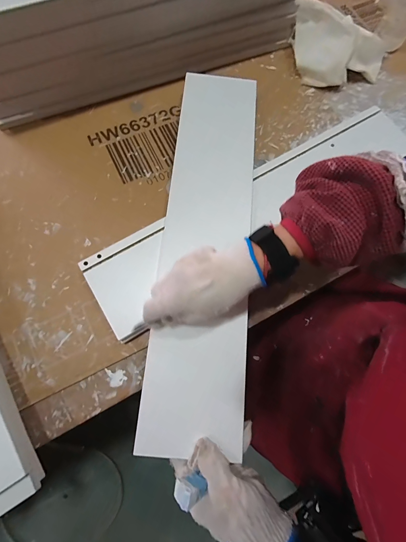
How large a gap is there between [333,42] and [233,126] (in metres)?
0.258

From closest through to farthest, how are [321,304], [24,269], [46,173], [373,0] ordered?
[24,269], [46,173], [321,304], [373,0]

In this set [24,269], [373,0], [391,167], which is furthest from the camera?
[373,0]

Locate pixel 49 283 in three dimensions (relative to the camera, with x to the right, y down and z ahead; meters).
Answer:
(-0.216, 0.017, 0.371)

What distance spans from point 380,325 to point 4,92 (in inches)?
24.35

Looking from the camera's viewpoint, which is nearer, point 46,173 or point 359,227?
point 359,227

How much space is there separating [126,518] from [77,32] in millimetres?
1370

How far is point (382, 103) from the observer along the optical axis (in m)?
0.496

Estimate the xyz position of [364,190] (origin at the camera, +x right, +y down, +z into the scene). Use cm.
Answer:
(15.1, -7.5, 24.6)

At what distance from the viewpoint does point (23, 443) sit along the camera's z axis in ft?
0.967

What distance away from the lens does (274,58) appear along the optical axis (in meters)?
0.512

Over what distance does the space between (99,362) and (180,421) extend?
128 millimetres

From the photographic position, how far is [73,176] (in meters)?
0.418

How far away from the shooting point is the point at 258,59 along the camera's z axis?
510 mm

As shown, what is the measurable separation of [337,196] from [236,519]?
31.7 centimetres

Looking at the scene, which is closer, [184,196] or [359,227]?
[359,227]

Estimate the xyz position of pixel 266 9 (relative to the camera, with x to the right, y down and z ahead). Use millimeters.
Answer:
(109, -451, 455)

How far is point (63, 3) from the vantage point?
330 millimetres

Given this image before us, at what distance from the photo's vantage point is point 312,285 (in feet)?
1.292

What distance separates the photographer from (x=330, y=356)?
0.330 meters

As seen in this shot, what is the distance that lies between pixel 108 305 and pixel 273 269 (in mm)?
213

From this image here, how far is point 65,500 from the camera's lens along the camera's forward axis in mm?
928

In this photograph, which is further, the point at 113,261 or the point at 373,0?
the point at 373,0
